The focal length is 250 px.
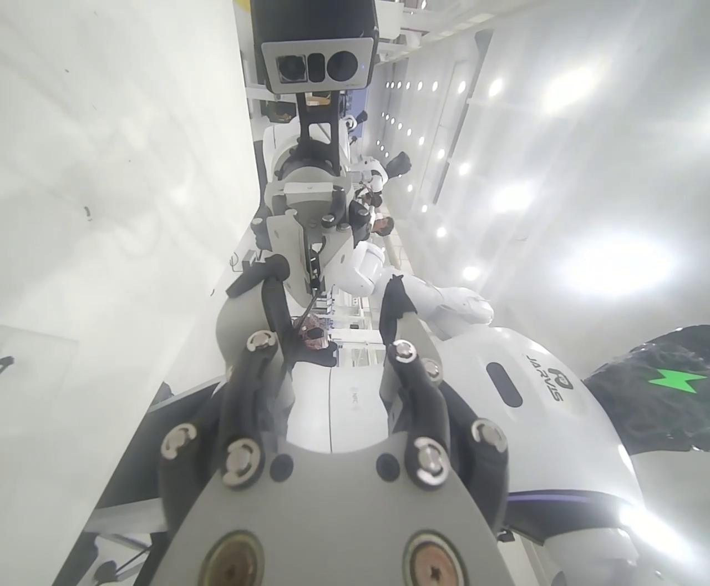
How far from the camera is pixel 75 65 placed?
19.5 cm

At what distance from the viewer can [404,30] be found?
4742 mm

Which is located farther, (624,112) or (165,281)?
(624,112)

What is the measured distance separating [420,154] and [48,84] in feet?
22.450

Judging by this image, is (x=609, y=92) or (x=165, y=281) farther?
(x=609, y=92)

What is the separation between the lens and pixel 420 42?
490.4 cm

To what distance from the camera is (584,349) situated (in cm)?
335.5

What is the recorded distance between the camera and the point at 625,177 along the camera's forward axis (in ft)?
9.549

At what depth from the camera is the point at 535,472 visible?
307mm

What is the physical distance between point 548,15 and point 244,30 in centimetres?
458.3

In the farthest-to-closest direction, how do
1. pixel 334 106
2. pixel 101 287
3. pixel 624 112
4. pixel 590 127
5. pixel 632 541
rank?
pixel 590 127 → pixel 624 112 → pixel 632 541 → pixel 101 287 → pixel 334 106

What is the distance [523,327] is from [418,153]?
447.0 cm

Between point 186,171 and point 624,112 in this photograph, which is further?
point 624,112

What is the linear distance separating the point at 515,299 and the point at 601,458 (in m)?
4.765

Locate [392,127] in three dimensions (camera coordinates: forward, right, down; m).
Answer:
(6.145, 1.280, -4.052)

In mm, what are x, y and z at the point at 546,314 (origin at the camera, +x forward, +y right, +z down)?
(3804, 3145, 363)

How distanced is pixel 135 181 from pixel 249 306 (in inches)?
10.32

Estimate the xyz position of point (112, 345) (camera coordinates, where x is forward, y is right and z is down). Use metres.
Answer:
(0.245, -0.227, 0.054)

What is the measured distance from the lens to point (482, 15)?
4.327 m

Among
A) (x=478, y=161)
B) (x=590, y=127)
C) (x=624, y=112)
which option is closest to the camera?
(x=624, y=112)

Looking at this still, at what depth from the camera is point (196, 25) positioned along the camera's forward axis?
349 millimetres

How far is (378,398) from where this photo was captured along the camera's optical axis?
39.4 centimetres

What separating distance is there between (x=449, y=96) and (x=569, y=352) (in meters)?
5.329
